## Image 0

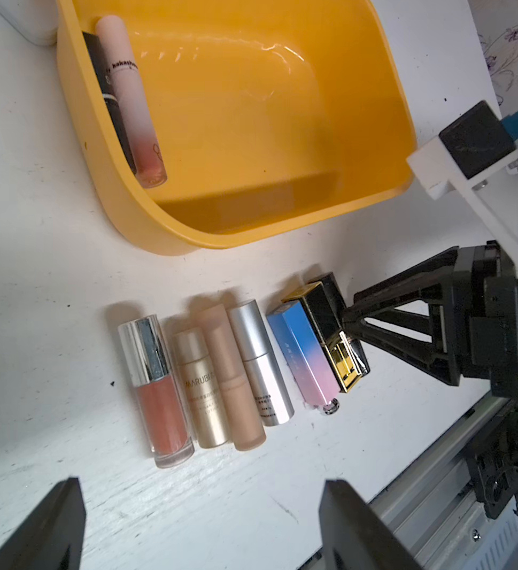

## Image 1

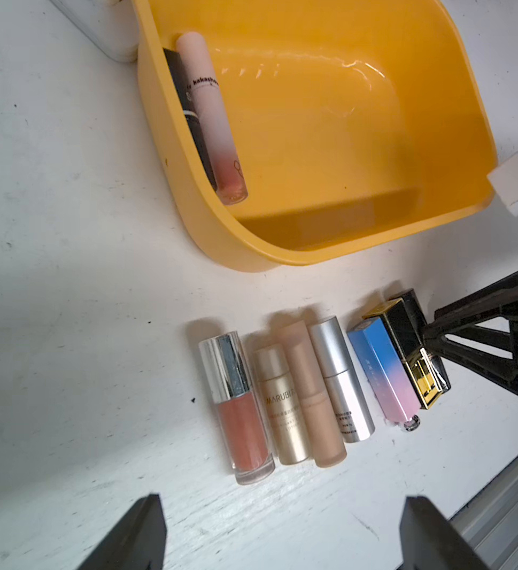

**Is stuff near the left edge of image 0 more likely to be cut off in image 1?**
no

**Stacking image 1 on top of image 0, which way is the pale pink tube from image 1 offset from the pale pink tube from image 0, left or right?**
right

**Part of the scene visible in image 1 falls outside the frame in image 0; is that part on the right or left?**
left

